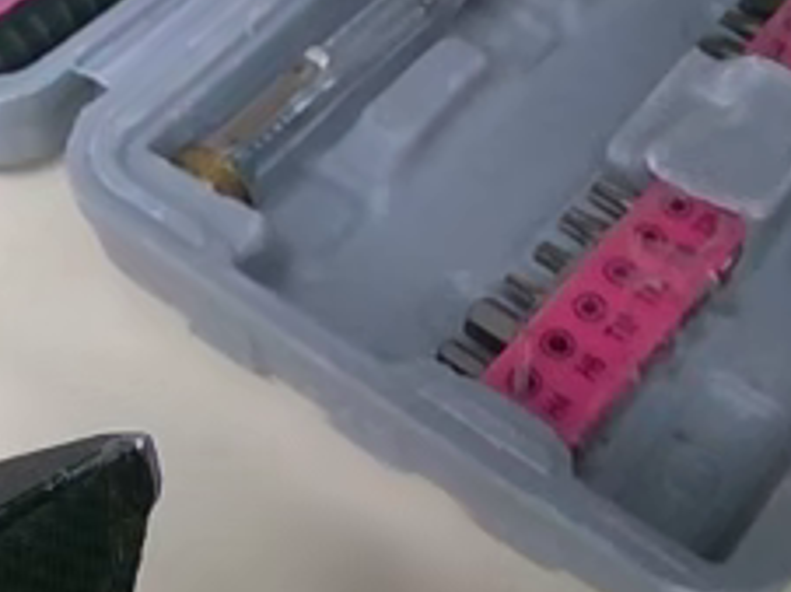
The range from the camera to the pink bit strip at pixel (x=607, y=324) is 0.193 meters.
The width of the pink bit strip at pixel (x=607, y=324) is 0.017 meters.
